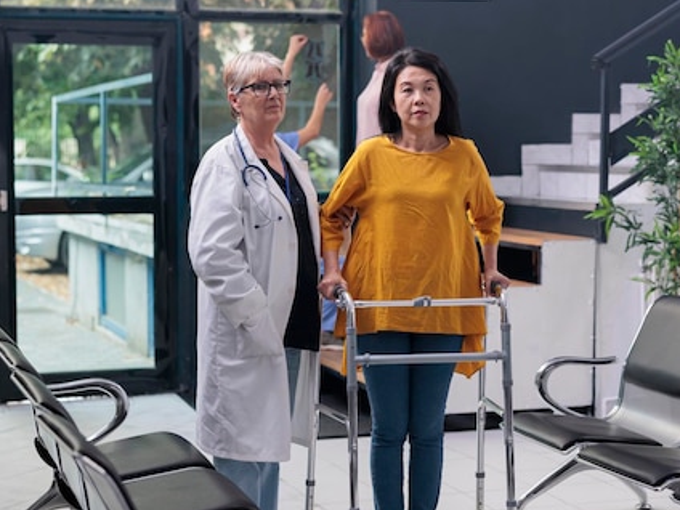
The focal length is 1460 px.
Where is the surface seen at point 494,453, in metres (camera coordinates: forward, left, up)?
(6.38, -0.68, -0.87)

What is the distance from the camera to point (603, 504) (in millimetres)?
5475

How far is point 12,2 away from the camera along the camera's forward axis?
7399mm

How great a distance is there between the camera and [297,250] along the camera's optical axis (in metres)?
4.33

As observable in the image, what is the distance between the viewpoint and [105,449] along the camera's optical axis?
4.52 m

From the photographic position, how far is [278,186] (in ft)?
14.0

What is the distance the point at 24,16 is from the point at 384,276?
12.1 feet

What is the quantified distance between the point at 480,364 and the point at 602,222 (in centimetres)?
246

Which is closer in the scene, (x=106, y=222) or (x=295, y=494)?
(x=295, y=494)

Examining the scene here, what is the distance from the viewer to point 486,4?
791 cm

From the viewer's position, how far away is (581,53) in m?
8.15

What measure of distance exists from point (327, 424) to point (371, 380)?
2556mm

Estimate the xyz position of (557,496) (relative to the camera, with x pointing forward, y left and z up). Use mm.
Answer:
(5598, -832, -925)

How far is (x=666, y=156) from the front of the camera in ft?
20.9

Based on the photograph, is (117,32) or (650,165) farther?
(117,32)

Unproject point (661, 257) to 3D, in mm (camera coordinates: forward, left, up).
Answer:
(6439, -1408, -11)

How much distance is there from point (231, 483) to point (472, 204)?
3.90 ft

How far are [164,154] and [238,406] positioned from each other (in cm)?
371

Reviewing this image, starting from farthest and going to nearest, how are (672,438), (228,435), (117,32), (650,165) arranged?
(117,32) > (650,165) > (672,438) > (228,435)

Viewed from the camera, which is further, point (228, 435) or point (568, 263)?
point (568, 263)

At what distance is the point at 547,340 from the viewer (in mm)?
6888

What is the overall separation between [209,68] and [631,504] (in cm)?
347

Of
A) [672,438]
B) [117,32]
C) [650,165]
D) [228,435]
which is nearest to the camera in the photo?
[228,435]
